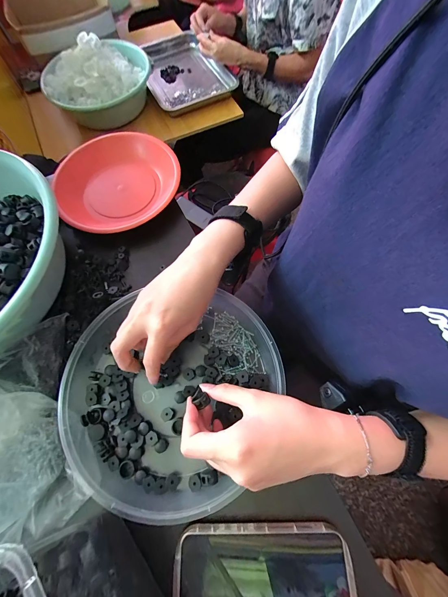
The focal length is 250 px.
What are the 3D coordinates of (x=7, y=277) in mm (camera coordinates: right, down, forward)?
(-227, -22, 265)

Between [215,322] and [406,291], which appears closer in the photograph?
[406,291]

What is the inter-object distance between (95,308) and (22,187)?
0.19 metres

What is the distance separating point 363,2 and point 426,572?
1258 mm

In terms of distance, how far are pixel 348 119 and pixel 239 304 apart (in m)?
0.20

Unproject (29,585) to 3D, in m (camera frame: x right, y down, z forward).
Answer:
(-0.102, 0.150, 0.132)

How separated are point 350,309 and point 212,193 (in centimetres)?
64.0

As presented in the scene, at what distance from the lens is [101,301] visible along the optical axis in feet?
1.11

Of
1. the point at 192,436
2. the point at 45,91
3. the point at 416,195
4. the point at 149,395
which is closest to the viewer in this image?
the point at 416,195

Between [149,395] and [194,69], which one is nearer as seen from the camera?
[149,395]

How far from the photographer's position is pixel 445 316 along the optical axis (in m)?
0.15

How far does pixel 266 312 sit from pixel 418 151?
0.923ft

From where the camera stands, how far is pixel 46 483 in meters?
0.24

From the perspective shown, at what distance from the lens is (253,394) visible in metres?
0.23

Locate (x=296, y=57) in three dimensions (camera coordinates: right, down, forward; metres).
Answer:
(0.235, -0.780, 0.817)

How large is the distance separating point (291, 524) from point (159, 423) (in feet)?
0.53

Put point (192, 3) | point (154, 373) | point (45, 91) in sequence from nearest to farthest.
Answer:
point (154, 373), point (45, 91), point (192, 3)

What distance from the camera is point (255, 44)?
3.017ft

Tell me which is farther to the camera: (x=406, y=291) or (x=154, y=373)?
(x=154, y=373)

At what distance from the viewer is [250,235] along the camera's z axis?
0.974 feet

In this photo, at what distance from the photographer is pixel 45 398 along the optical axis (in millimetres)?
288

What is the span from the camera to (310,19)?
704 mm

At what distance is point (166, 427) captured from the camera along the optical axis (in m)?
0.28
